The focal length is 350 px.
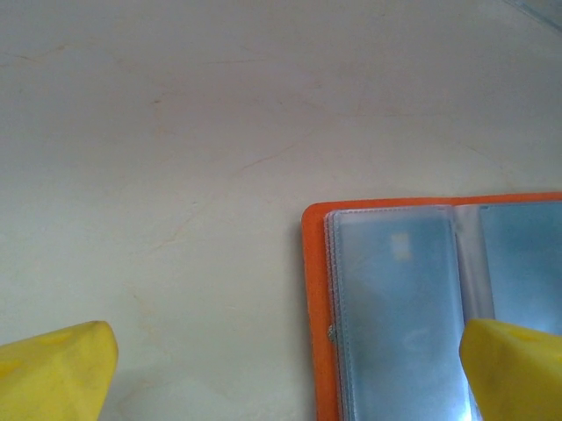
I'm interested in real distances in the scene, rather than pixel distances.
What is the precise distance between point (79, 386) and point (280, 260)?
8.2 centimetres

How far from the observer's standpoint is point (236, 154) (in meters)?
0.146

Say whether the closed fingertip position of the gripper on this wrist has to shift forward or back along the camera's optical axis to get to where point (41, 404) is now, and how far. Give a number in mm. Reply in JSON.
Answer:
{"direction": "back", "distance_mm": 26}

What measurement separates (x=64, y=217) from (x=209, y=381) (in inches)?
3.29

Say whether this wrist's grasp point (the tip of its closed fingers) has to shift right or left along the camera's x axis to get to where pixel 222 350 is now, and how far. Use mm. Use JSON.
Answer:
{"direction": "left", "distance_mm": 25}

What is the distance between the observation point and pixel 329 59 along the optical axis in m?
0.160

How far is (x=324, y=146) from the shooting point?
0.506 feet

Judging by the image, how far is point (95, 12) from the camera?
0.465 ft

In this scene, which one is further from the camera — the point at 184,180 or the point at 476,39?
the point at 476,39

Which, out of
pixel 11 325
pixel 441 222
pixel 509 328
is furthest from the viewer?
pixel 441 222

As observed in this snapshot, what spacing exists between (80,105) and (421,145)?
0.491 feet

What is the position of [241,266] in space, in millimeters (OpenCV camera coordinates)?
(-16, 23, 141)

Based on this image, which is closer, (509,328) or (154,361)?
(509,328)

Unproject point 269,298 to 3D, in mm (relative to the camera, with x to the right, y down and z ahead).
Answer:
(-5, 36, 141)

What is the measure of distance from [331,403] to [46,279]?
0.118 metres

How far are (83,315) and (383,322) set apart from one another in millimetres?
114

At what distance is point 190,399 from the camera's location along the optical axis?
131 mm

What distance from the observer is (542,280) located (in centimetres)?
15.9

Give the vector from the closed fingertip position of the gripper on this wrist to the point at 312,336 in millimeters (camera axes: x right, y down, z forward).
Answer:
(11, 16, 45)

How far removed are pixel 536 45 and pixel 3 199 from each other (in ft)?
0.862

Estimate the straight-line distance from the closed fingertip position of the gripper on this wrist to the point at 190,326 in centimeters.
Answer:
5.6

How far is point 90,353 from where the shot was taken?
8.3cm

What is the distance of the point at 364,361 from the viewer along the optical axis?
13.1 centimetres

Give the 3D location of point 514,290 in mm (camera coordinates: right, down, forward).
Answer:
(105, 37, 155)

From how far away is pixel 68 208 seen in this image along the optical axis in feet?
0.429

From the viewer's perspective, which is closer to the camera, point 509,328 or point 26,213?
point 509,328

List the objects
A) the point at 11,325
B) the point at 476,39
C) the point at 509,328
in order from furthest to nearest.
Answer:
the point at 476,39 > the point at 11,325 > the point at 509,328
